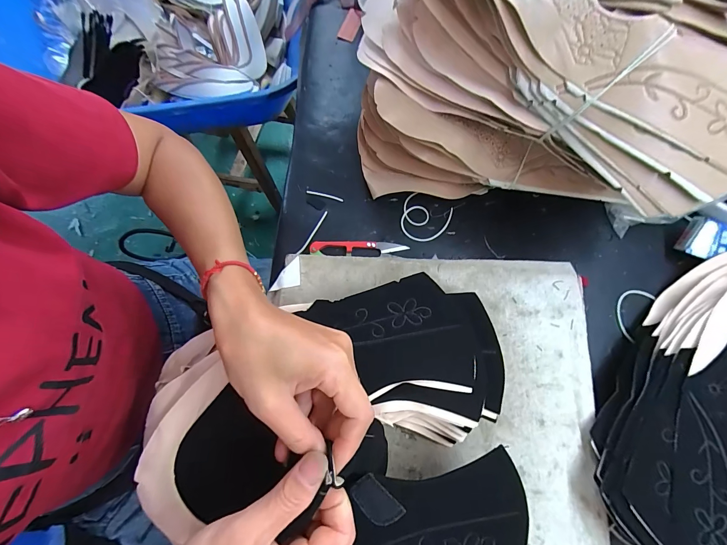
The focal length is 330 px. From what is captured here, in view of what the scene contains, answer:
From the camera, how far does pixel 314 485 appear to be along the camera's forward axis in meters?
0.194

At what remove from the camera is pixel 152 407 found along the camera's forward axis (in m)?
0.280

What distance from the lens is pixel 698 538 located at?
25.4 centimetres

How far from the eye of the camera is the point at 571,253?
367 mm

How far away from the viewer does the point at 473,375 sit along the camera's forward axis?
0.263 meters

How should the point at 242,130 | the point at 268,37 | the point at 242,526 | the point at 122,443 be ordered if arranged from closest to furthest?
1. the point at 242,526
2. the point at 122,443
3. the point at 268,37
4. the point at 242,130

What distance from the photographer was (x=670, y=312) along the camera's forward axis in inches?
13.31

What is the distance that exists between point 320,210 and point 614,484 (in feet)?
1.168

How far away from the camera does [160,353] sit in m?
0.367

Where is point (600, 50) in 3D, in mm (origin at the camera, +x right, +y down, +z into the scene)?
(164, -154, 232)

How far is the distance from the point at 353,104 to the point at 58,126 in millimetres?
282

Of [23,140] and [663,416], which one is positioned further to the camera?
[663,416]

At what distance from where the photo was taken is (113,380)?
0.301 meters

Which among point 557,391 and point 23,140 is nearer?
point 23,140

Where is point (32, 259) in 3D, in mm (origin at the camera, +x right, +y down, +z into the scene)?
(-189, -7, 190)

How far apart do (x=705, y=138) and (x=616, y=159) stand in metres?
0.052

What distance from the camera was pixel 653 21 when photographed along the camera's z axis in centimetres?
22.9

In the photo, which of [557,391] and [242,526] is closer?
[242,526]

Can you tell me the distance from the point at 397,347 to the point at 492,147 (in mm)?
211

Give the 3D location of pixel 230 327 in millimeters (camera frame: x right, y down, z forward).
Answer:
(-81, 34, 204)

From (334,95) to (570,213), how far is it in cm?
30.7

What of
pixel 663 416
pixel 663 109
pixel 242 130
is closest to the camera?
pixel 663 109

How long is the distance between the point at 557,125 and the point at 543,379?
0.723 feet
